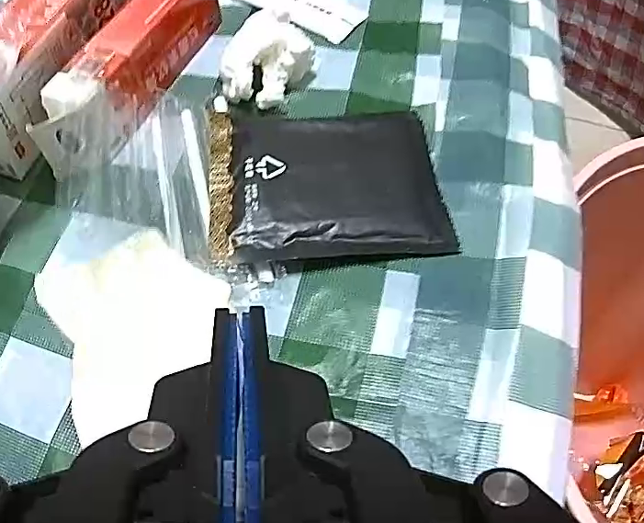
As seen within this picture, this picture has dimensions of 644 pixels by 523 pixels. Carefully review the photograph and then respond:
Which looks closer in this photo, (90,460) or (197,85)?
(90,460)

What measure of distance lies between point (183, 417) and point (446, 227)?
0.441 feet

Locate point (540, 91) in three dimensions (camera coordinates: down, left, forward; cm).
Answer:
(-7.5, -10.4, 24.0)

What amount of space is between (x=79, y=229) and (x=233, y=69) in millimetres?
93

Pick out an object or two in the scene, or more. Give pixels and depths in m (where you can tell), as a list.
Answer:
- black pouch (330, 186): 0.204 m
- clear zip bag (178, 158)
- red box (146, 48): 0.218 m

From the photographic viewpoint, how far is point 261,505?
7.5 cm

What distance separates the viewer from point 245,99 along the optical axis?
23.6 centimetres

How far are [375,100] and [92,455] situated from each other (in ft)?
0.65

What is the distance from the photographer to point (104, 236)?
202 millimetres

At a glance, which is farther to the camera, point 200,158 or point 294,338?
point 200,158

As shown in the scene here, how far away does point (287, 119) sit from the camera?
0.22 m

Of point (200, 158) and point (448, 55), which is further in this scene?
point (448, 55)

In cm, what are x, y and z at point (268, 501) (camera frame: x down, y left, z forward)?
(3.4, 0.7, 7.5)

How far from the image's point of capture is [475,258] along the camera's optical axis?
0.636 ft

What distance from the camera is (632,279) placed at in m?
0.35

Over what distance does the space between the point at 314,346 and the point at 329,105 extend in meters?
0.11

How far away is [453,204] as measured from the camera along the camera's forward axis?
20.6 cm

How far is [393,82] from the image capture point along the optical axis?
24.2 centimetres
